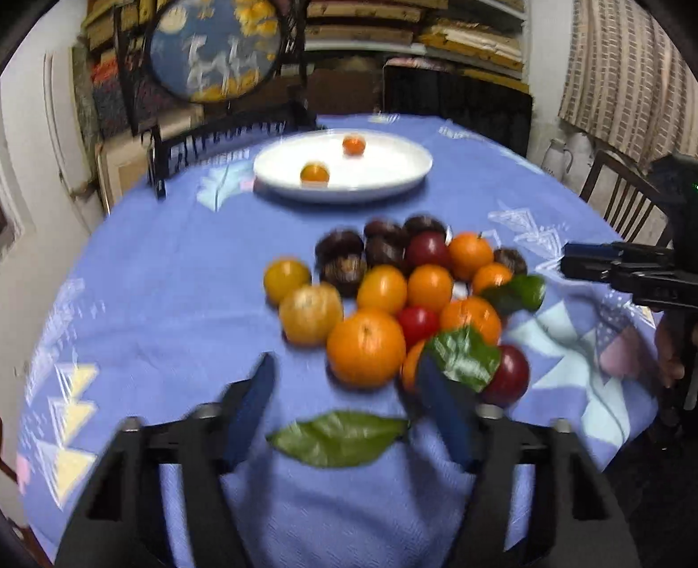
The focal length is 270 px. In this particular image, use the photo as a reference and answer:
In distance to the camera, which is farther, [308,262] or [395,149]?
[395,149]

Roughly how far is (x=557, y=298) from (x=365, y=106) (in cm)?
130.6

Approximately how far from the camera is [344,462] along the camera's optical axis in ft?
0.394

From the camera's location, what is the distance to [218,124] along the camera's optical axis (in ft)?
1.435

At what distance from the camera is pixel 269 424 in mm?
142

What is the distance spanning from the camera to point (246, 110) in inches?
18.23

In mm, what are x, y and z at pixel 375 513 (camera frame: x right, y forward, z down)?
(14, 102, 116)

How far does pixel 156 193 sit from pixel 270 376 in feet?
1.449

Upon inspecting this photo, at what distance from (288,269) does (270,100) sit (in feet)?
4.096

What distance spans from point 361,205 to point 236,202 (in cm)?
16.6

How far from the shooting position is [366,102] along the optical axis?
3.741ft

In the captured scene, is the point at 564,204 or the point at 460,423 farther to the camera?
the point at 564,204

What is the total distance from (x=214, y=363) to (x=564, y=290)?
0.325 m

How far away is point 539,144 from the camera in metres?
1.229

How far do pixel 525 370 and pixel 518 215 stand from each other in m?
0.276

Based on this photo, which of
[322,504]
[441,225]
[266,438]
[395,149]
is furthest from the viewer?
[395,149]

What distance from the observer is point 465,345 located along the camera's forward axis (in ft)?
0.424

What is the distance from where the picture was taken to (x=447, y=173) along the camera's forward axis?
15.85 inches

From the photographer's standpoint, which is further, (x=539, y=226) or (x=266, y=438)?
(x=539, y=226)

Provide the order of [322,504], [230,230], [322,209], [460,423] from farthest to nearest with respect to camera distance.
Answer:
1. [322,209]
2. [230,230]
3. [322,504]
4. [460,423]

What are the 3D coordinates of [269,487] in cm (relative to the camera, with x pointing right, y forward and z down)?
(-4.2, 11.1, 10.8)

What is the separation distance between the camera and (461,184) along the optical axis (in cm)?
37.6

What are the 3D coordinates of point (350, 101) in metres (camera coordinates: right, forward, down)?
(0.009, 1.125, -0.892)
